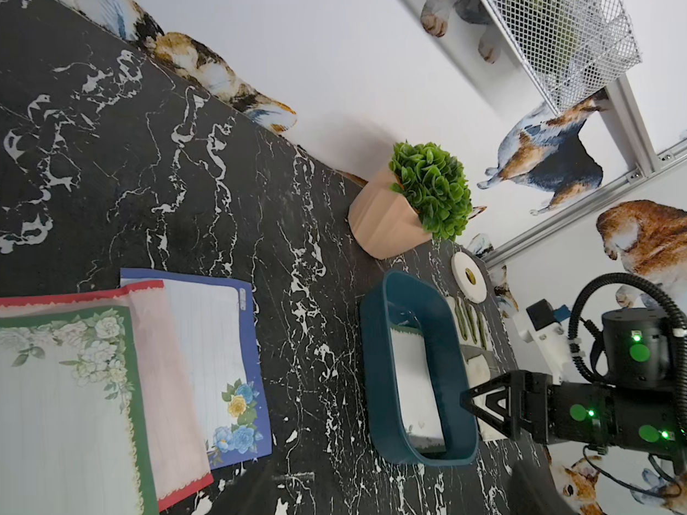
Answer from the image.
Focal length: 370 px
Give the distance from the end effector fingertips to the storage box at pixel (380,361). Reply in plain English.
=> roughly 362 mm
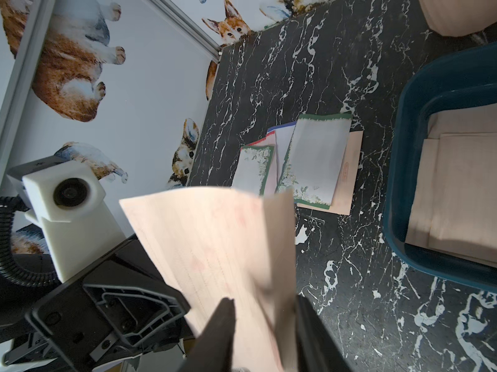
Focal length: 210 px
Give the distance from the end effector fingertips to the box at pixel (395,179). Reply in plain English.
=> roughly 248 mm
